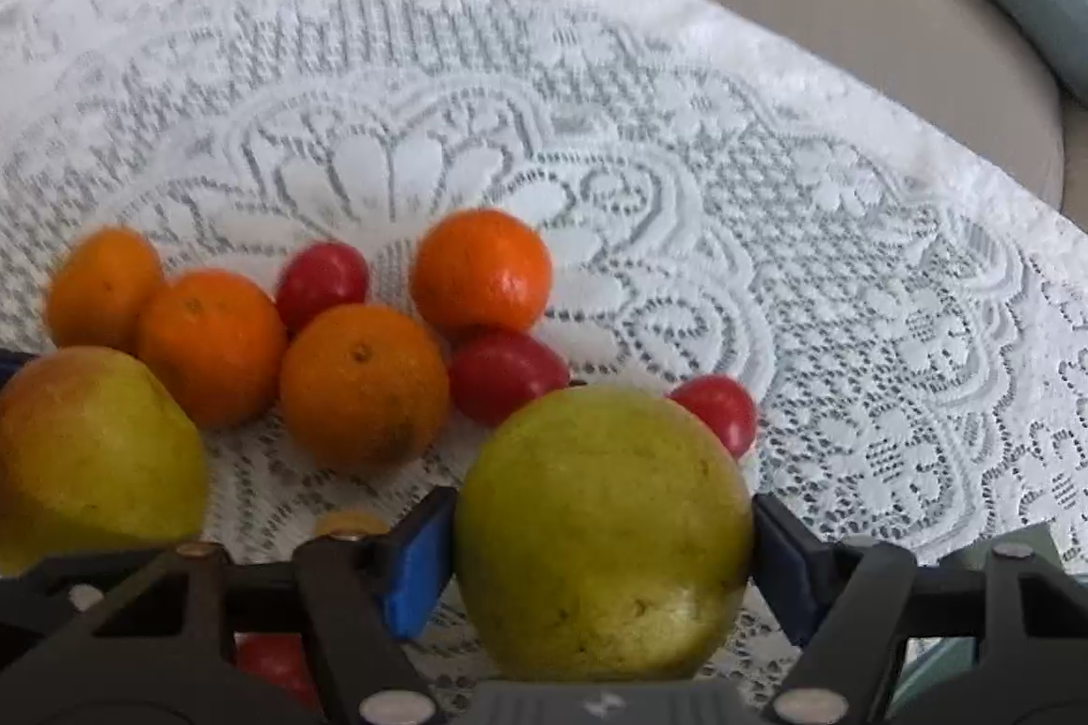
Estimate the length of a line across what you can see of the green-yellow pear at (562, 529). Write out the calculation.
Real span ≈ 5.3 cm
Edges: (455, 529), (752, 529)
Span in pixels = 752 − 455 = 297 px
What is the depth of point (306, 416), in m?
0.170
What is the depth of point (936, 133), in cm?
37.7
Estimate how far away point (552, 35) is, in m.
0.338
